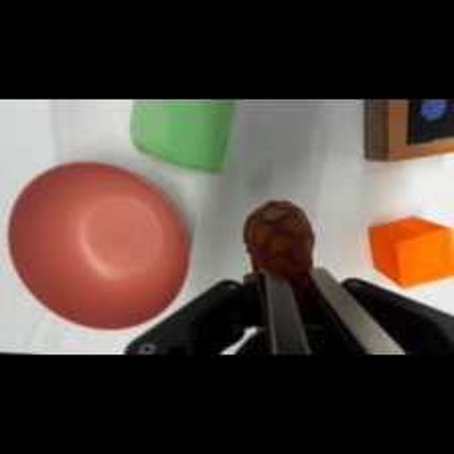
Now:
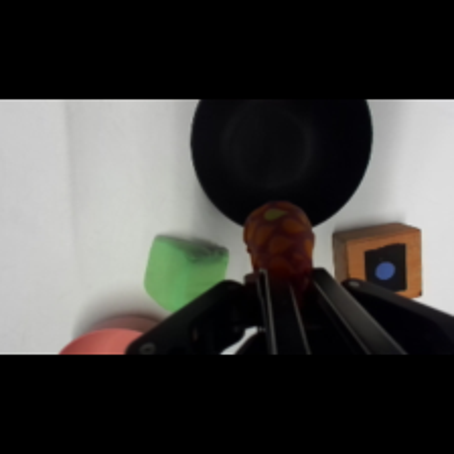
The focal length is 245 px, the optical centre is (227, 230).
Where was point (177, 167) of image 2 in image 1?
out of view
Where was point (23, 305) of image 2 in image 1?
out of view
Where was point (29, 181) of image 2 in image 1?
out of view
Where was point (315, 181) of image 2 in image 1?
out of view
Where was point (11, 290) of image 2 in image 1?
out of view
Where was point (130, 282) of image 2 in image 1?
[114, 136]
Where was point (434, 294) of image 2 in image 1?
out of view
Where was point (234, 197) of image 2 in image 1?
out of view
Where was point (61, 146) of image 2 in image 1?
out of view
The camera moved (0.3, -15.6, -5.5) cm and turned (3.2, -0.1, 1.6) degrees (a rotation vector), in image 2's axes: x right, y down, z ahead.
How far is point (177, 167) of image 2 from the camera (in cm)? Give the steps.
Match in image 1: out of view, so can't triangulate
Estimated depth ≈ 30.2 cm
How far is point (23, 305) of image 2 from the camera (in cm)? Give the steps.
Match in image 1: out of view, so can't triangulate
Estimated depth ≈ 33.5 cm
